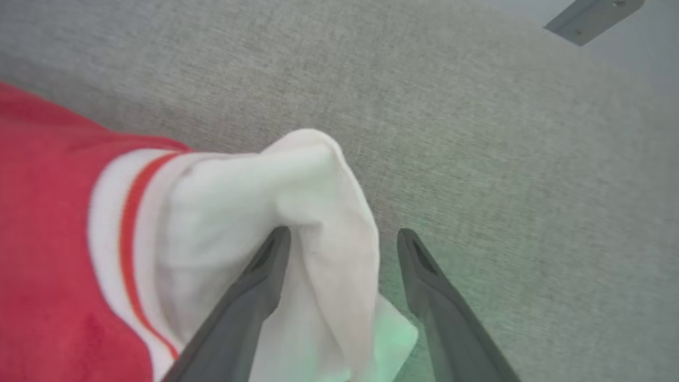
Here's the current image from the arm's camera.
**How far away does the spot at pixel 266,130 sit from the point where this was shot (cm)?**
11.5

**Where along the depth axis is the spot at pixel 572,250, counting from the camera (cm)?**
12.9

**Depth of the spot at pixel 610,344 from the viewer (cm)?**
13.0

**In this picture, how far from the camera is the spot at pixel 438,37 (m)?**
0.129

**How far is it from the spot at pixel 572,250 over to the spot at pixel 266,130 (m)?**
0.155

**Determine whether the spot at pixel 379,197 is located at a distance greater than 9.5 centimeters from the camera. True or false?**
true

